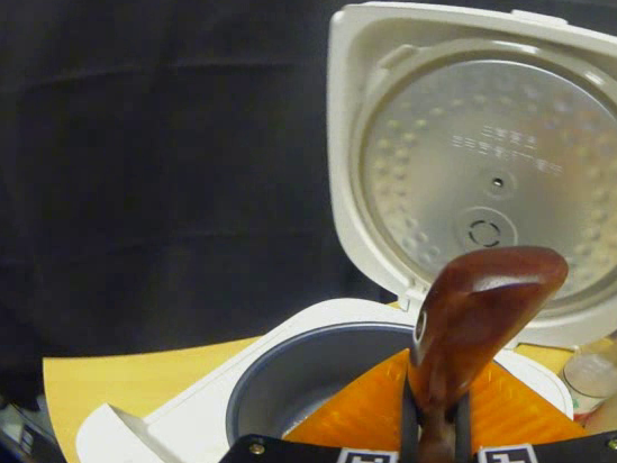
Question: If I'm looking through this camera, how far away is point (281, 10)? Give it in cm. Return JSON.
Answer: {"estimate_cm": 71.8}

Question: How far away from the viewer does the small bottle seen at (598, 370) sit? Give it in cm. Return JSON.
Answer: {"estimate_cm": 19.5}

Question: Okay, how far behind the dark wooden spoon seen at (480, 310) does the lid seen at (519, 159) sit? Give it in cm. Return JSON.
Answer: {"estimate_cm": 8.6}

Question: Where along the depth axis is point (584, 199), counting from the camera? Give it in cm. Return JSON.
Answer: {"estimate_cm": 14.1}

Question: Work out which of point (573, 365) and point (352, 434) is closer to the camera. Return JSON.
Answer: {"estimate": "point (352, 434)"}

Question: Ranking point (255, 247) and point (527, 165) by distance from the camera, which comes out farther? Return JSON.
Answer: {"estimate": "point (255, 247)"}

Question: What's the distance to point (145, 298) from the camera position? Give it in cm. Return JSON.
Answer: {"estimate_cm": 100.2}

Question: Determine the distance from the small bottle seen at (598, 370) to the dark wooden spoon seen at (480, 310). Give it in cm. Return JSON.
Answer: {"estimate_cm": 24.5}

